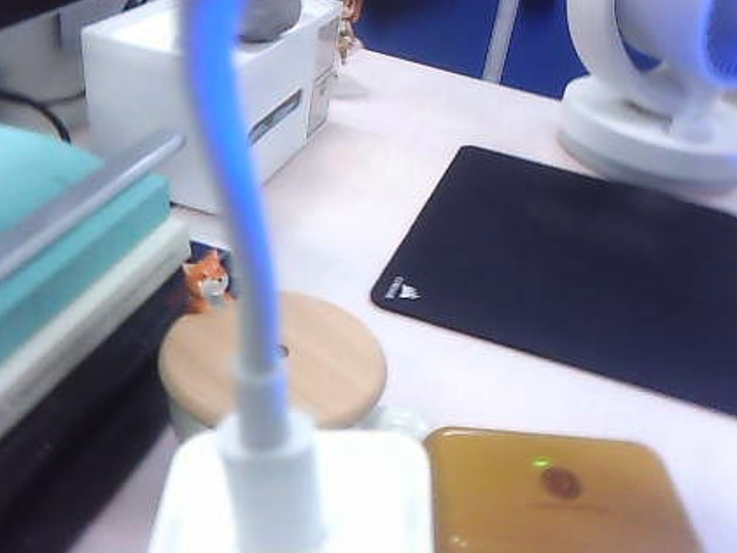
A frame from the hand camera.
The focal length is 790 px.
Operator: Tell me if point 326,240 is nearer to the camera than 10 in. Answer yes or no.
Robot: no
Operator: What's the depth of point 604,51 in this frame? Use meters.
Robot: roughly 0.778 m
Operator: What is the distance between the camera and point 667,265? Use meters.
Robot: roughly 0.651 m
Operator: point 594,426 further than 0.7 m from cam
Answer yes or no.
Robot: no
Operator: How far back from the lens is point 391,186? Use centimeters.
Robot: roughly 71.3 cm
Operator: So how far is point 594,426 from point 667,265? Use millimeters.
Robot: roughly 225 mm
